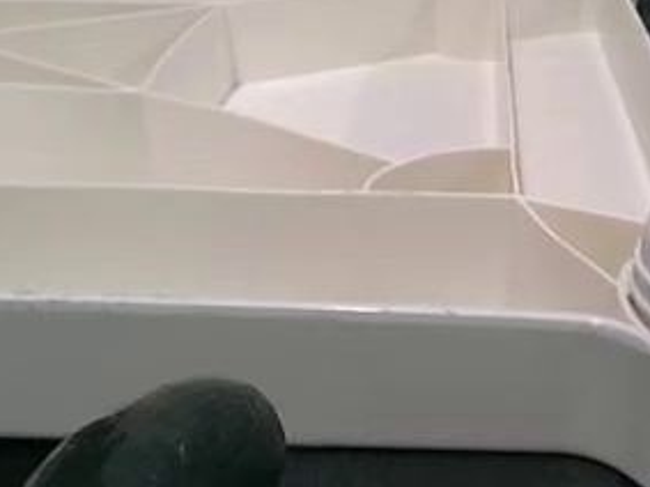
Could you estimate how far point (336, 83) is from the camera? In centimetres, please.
35.4 cm
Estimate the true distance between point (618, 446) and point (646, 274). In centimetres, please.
3.3 cm
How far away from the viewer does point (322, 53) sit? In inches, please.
14.5 in
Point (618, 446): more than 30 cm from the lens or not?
nope
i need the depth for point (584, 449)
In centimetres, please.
16.7 cm
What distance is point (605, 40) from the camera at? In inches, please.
13.5 in
